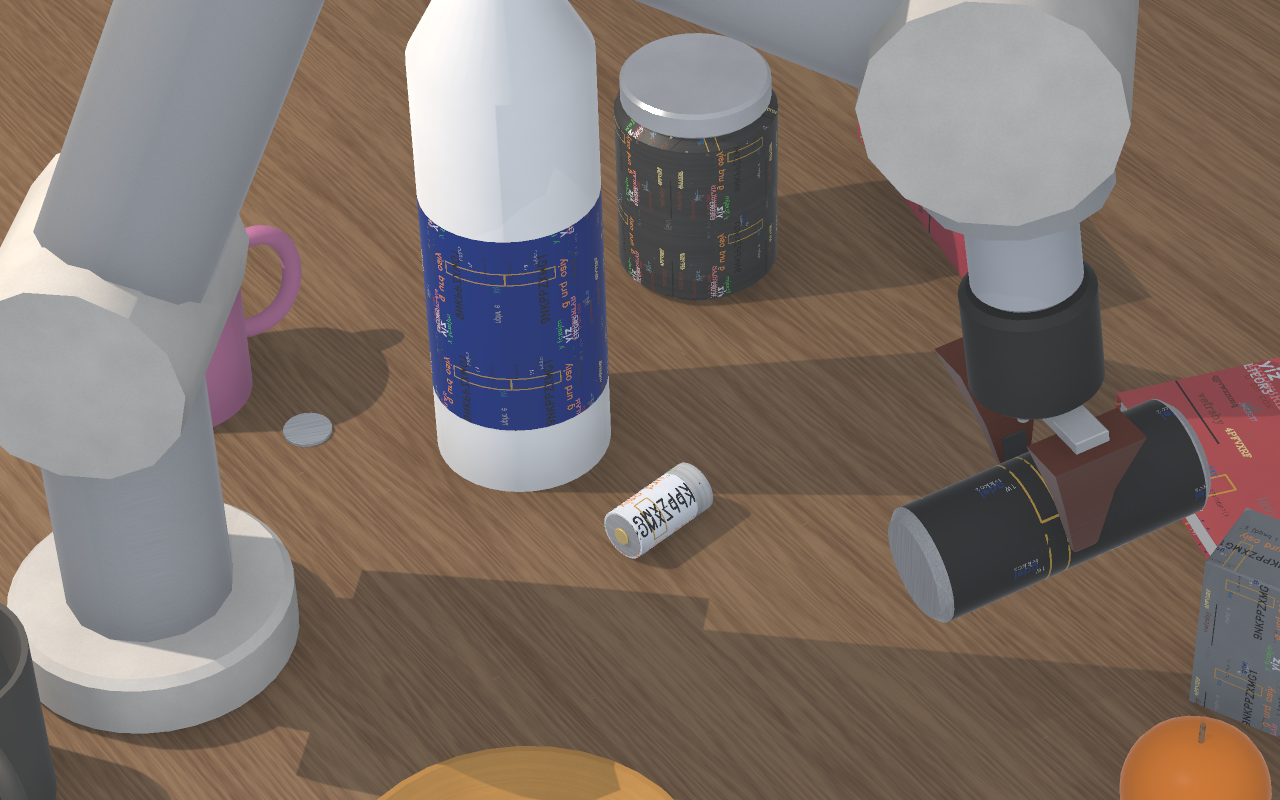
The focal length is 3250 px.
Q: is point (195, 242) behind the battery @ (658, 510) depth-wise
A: no
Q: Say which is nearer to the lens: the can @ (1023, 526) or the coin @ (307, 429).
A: the can
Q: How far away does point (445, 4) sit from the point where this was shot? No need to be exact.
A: 1.5 meters
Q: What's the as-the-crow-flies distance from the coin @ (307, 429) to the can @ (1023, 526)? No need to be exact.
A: 0.4 meters
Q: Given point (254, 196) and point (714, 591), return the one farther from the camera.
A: point (254, 196)
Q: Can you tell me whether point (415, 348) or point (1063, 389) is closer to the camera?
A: point (1063, 389)
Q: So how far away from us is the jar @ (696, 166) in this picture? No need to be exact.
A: 1.7 meters
